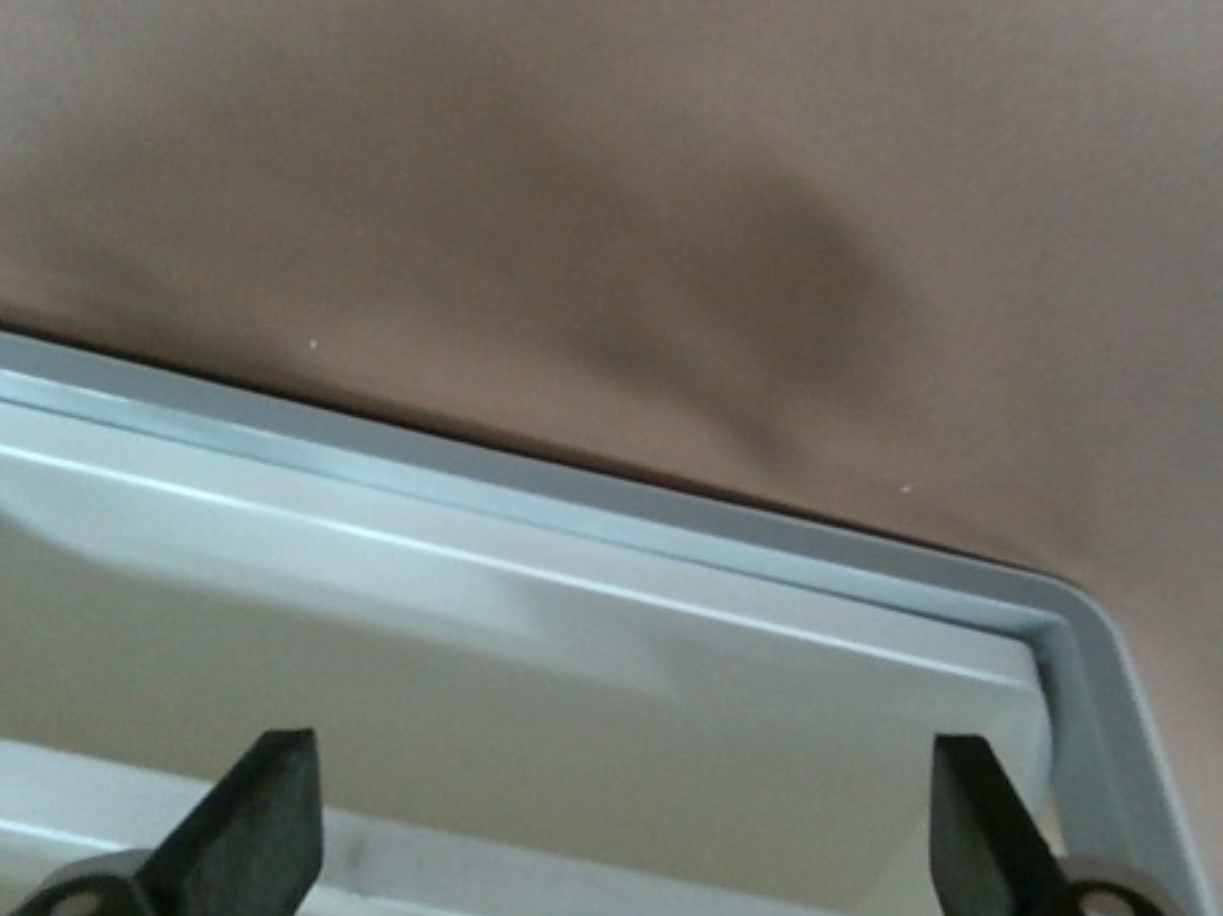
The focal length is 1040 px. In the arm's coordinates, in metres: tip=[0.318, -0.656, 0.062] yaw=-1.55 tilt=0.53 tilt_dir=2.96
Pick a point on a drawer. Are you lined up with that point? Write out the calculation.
Drawer: pixel (496, 657)
Where the gripper would land: (625, 792)
Gap right in the image ≈ -0.038 m
Gap up in the image ≈ -0.029 m, after correcting for the viewing angle (in raw pixels, the point is above the landing spot)
Image right, in the arm's axes = (cos(yaw), sin(yaw)) = (cos(-1.55), sin(-1.55)) = (0.021, -1.000)
Image up, in the arm's axes = (-sin(yaw), cos(yaw)) = (1.000, 0.021)
Move = gap right × image right + gap up × image up = -0.038 × (0.021, -1.000) + (-0.029) × (1.000, 0.021) = (-0.030, 0.037) m
Target = tip + move = (0.318, -0.656) + (-0.030, 0.037) = (0.288, -0.619) m
Distance to move = √((-0.030)² + 0.037²) = 0.048 m
Lined up (within 0.02 m)? 0.048 ≥ 0.02, so no
